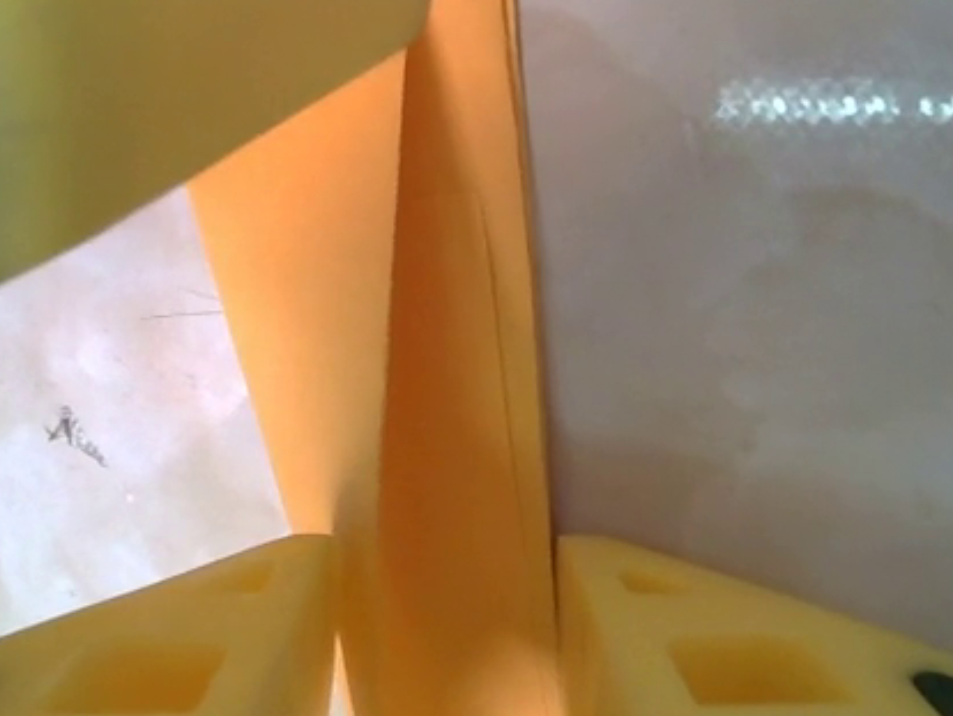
**camera image wise should i go up or down to be aiming at the orange-yellow paper located at 364,231
1) down
2) up**
2

**how far is the orange-yellow paper located at 364,231 in front of gripper along the direction its pointing**
1.8 cm

**The gripper needs to line up with the orange-yellow paper located at 364,231; what side-to-side move does that take?**
0.9 cm left

